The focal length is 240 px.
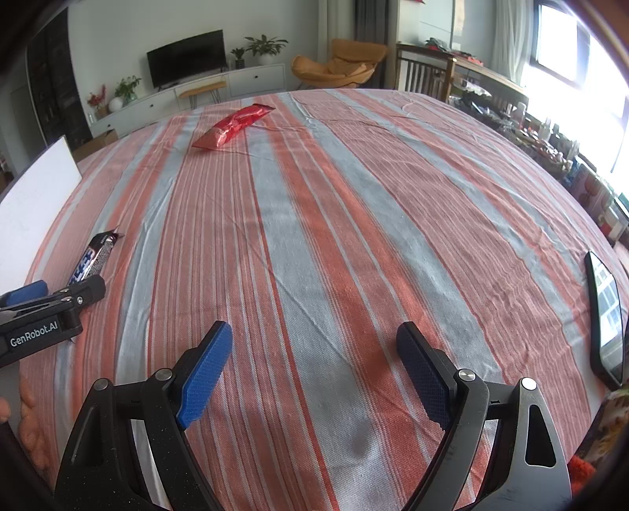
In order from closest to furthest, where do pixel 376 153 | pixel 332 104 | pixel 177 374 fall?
pixel 177 374 < pixel 376 153 < pixel 332 104

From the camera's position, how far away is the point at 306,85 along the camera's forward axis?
5.437 ft

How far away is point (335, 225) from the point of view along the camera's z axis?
0.17 metres

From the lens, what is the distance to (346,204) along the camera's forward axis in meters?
0.18

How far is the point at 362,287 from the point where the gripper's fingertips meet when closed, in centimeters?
3.6

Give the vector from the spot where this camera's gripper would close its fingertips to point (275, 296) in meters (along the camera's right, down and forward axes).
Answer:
(-0.021, -0.016, 0.004)

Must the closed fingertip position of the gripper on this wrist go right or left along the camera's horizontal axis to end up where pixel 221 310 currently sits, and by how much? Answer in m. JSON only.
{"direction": "left", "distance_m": 0.052}

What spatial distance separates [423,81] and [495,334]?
86.12 inches

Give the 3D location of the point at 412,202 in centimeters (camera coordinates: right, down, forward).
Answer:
(8.4, -4.8, 18.5)

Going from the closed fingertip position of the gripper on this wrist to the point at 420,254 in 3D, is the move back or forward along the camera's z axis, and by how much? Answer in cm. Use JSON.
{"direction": "forward", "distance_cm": 2.0}

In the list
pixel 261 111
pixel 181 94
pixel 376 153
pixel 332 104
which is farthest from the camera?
pixel 181 94

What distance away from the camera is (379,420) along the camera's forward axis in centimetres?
8.9

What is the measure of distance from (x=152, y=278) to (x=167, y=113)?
276.8cm

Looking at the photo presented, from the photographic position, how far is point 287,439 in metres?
0.09

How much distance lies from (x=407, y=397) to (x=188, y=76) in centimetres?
300.9

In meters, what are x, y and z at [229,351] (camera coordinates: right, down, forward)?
(-0.040, 0.045, 0.110)

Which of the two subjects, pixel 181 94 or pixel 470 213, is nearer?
pixel 470 213

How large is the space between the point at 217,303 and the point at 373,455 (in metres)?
0.11

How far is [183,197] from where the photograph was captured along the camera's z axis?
0.20 metres

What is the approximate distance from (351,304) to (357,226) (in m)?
0.06

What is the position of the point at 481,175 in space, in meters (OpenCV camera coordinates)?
(0.203, -0.100, 0.224)

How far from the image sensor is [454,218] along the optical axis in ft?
0.57

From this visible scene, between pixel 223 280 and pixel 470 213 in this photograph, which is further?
pixel 470 213

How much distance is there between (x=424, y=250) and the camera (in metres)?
0.15

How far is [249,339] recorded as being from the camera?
11.7cm

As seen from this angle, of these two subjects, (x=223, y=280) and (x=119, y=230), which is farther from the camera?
(x=119, y=230)

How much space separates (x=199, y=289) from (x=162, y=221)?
88 millimetres
